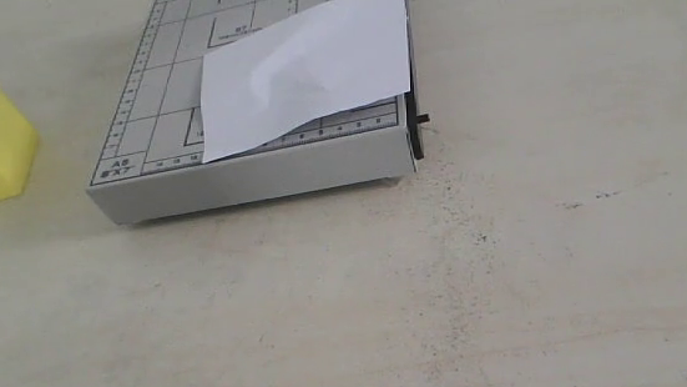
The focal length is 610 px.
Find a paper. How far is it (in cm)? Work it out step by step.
Pixel: (336, 58)
Edges: (202, 107), (407, 32)
Span in the image = √((407 − 202)² + (107 − 32)²) = 218 px
Real span ≈ 12.2 cm
Depth = focal length × real span ÷ span in the image = 610 × 12.2 ÷ 218 = 34.1 cm
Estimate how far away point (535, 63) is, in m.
0.362
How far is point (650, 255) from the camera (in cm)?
26.9
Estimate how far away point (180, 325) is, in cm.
31.4
